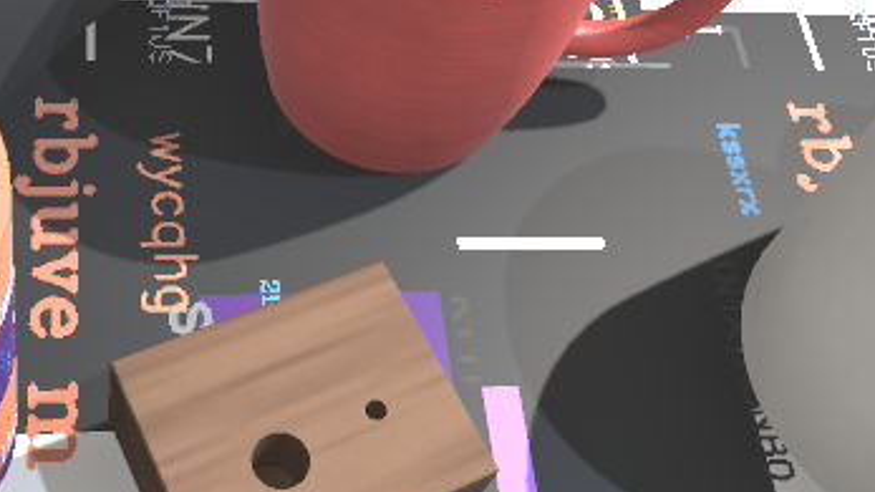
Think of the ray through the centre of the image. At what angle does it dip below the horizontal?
58 degrees

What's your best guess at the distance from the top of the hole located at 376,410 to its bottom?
0.8cm

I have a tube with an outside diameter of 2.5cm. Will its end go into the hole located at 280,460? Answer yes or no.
no

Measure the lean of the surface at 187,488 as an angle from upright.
90 degrees

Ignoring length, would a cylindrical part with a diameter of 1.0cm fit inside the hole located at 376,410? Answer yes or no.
no

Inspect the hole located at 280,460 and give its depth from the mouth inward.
2.0cm

